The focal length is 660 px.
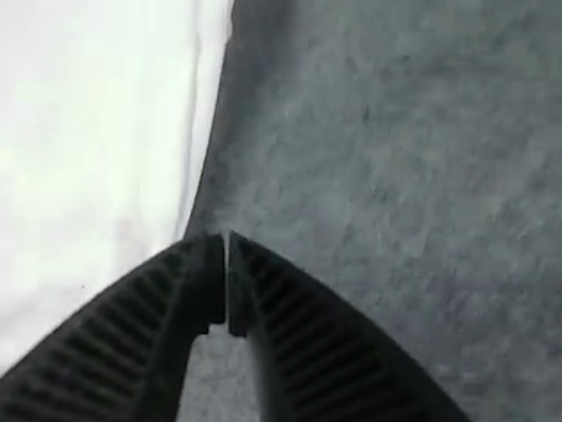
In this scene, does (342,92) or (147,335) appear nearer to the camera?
(147,335)

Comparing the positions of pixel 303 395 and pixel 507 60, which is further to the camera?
pixel 507 60

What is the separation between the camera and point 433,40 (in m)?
0.180

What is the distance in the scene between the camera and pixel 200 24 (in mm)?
156

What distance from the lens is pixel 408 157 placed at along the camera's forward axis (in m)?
0.192

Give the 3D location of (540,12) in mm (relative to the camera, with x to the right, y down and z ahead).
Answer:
(70, -54, 179)

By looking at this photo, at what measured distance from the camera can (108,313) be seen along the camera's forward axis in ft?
0.344

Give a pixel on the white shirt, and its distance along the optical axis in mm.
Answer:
(22, 115), 170 mm

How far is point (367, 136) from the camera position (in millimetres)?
189

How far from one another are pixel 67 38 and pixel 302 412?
113 mm

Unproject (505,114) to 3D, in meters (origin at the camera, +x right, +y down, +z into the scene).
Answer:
(0.064, -0.028, 0.190)

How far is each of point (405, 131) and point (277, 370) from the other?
0.359 ft

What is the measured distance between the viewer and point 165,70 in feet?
0.533

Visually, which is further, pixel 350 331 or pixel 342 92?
pixel 342 92

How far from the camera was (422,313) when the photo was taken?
0.701 feet

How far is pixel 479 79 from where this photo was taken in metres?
0.185

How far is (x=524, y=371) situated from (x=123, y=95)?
0.517 feet

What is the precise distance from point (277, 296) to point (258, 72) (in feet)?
0.280
